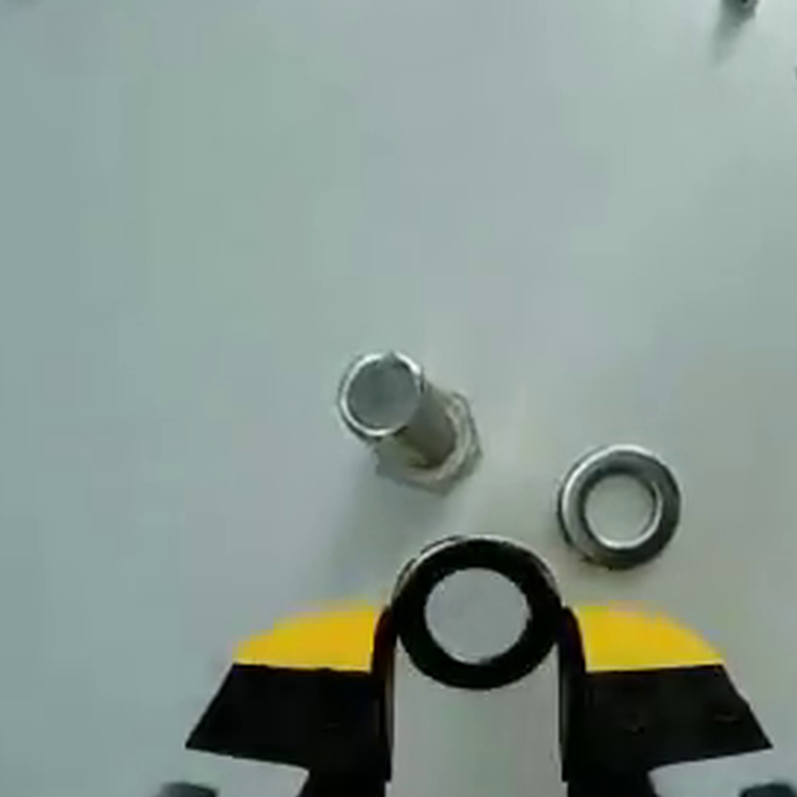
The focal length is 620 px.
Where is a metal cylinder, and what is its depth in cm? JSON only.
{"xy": [398, 413], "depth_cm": 12.3}
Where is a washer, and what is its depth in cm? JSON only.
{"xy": [645, 469], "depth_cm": 17.7}
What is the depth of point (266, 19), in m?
0.252
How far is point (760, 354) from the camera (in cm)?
18.5
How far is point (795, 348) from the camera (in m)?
0.184
